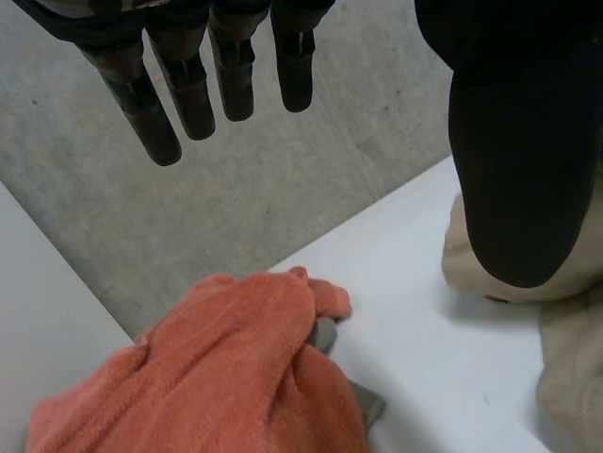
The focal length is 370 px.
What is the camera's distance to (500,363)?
27.2 cm

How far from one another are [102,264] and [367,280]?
0.505m

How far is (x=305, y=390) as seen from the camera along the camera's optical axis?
0.297m

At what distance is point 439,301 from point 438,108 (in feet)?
1.704

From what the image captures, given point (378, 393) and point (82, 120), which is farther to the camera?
point (82, 120)

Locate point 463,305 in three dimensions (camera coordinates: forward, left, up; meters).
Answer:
(0.347, -0.151, -0.071)

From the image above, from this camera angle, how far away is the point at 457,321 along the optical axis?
0.333 meters

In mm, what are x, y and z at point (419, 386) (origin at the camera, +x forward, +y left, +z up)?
(292, -93, -125)

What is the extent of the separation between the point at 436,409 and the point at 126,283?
617 millimetres

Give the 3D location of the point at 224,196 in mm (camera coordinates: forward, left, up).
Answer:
(707, 149, 63)

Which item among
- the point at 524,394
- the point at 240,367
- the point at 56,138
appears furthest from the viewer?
the point at 56,138

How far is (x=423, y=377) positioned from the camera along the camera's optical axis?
0.298m

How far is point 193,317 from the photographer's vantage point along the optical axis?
0.389 m

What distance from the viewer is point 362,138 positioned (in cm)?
73.5

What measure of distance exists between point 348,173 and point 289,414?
21.46 inches

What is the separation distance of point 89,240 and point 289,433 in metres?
0.583

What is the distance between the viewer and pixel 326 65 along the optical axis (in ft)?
2.277

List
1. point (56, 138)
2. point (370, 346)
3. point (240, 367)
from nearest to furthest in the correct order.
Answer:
point (240, 367), point (370, 346), point (56, 138)

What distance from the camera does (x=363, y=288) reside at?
47.2 centimetres

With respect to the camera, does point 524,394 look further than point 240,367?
No

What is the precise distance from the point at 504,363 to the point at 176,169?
0.598 metres

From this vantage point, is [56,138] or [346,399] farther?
[56,138]

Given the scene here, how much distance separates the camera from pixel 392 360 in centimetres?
33.2
